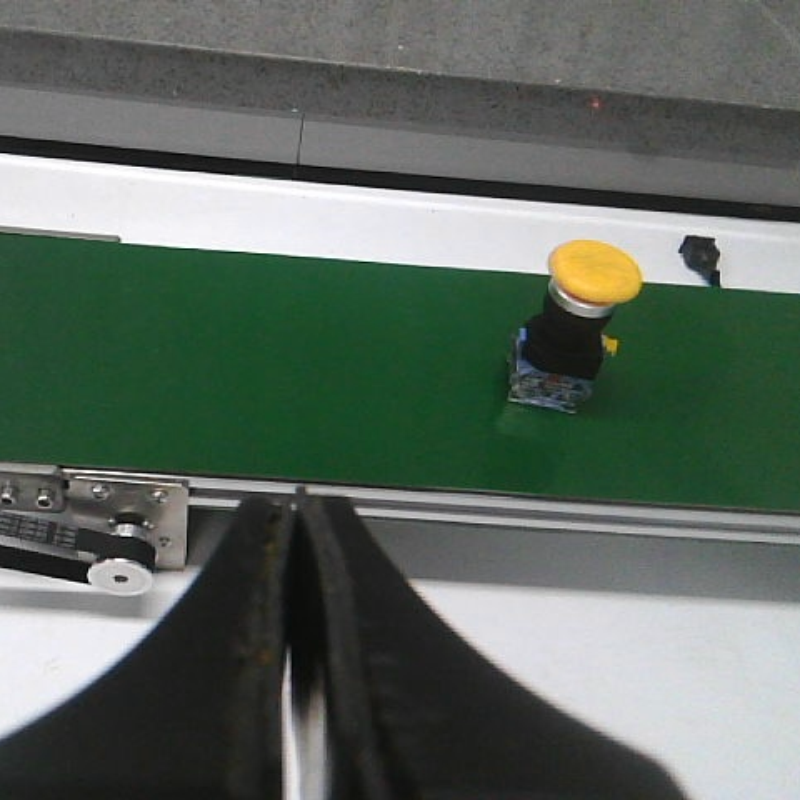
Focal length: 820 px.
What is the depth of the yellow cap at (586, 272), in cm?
33.9
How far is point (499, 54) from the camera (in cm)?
57.7
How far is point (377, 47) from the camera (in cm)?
56.8
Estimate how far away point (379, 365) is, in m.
0.389
